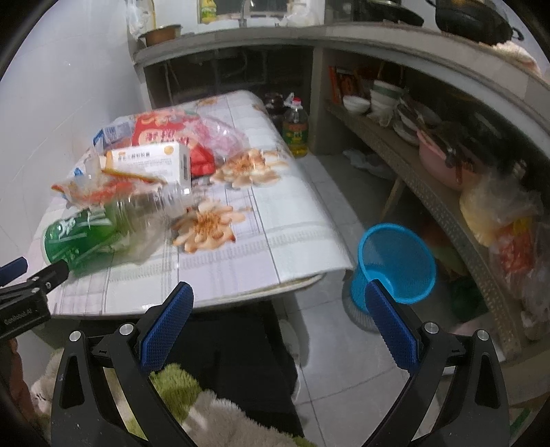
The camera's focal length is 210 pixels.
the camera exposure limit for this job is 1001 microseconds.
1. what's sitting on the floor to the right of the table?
it's a blue plastic tub or basket.
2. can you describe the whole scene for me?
it looks like a home kitchen with a table covered in a white floral cloth, holding some bags and packages. stone-like shelves with bowls and other kitchen stuff run along the back and right side, and the floor is tiled. black gripper fingers with blue pads show at the bottom of the view.
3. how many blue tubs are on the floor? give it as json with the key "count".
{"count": 1}
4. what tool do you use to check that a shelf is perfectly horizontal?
a spirit level
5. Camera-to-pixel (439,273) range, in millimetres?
It's 632 mm away.
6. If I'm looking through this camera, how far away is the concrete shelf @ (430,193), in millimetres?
The camera is 482 mm from the concrete shelf @ (430,193).
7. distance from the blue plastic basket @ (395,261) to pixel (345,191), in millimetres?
Around 464 mm, point to point.
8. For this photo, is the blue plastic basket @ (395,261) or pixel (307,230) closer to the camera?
The closer one is pixel (307,230).
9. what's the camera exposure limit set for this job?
the exposure limit is 1001 microseconds.
